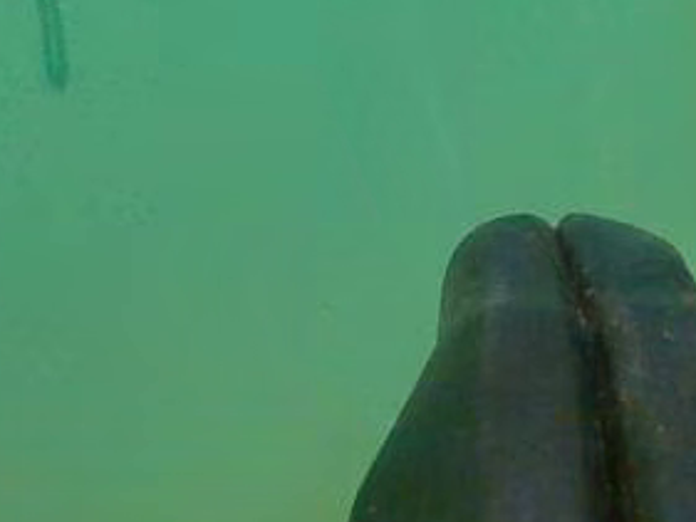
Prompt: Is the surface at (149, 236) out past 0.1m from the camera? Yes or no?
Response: yes

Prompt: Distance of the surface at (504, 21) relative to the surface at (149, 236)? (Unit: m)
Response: 0.096

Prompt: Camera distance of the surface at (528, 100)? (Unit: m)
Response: 0.236

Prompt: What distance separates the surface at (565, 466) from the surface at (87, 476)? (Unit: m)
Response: 0.234

